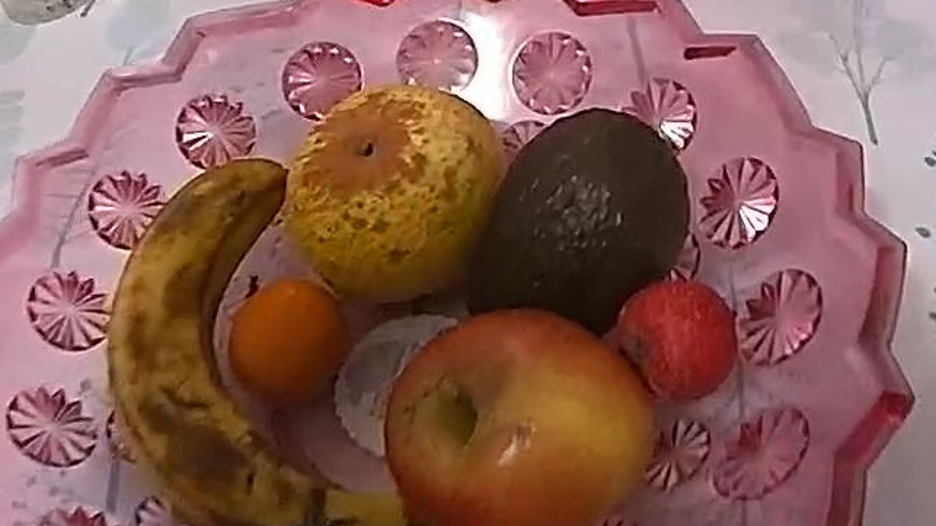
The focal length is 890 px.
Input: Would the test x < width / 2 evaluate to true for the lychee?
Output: no
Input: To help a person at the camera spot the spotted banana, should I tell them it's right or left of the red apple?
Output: left
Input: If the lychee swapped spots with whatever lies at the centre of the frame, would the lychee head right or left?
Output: left
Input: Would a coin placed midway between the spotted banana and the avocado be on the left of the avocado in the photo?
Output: yes
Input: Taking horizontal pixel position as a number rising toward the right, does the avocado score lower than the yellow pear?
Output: no
